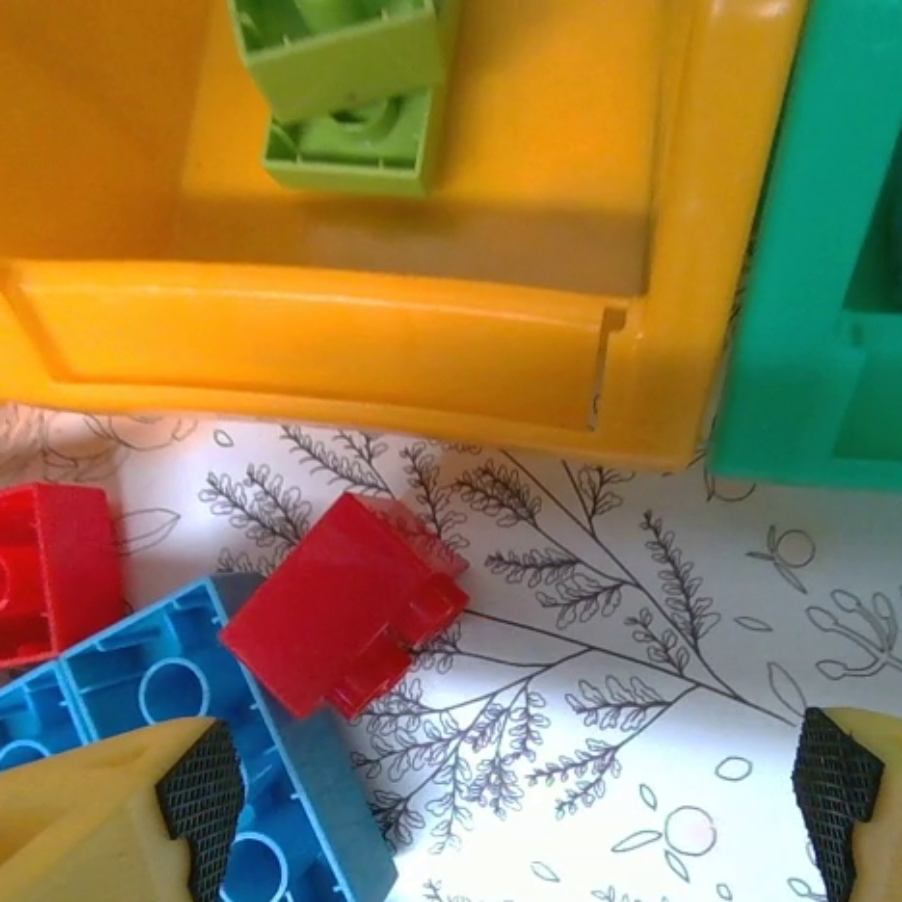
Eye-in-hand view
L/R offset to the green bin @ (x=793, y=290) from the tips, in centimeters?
Right: 3.2cm.

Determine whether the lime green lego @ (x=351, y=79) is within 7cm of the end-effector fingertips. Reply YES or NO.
NO.

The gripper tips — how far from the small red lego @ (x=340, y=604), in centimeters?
About 3.9cm.

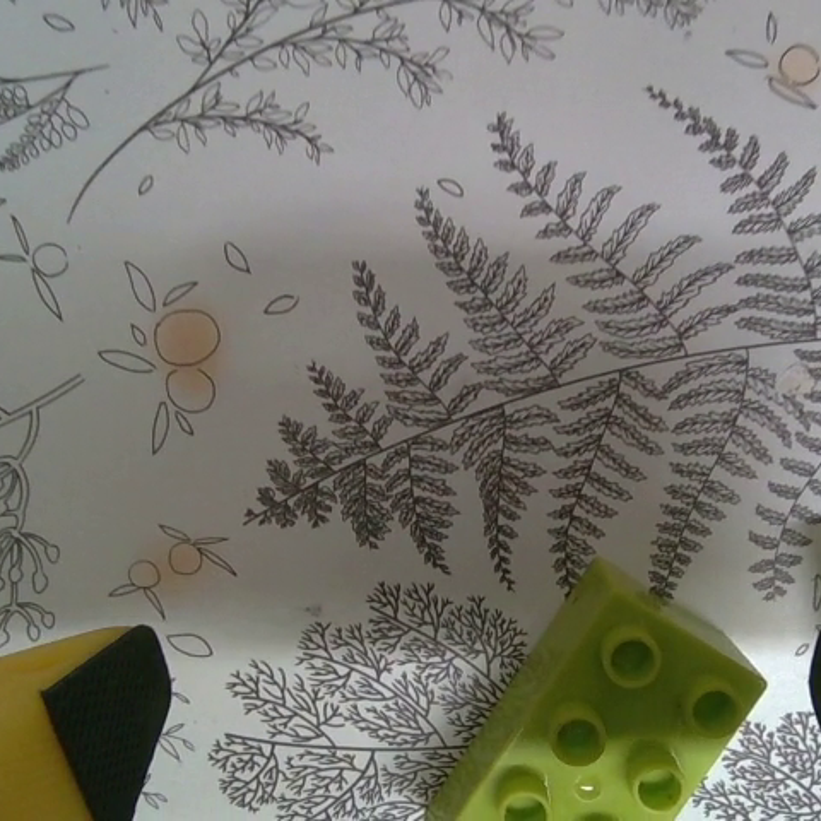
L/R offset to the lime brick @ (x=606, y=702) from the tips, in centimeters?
Right: 2.1cm.

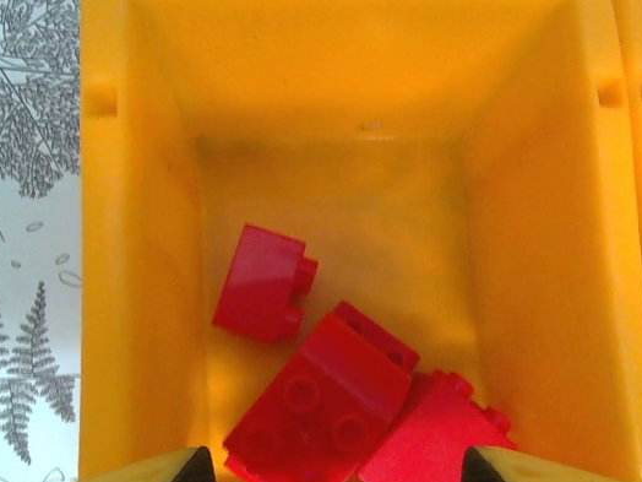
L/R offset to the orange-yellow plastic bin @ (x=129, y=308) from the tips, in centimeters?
Left: 4.2cm.

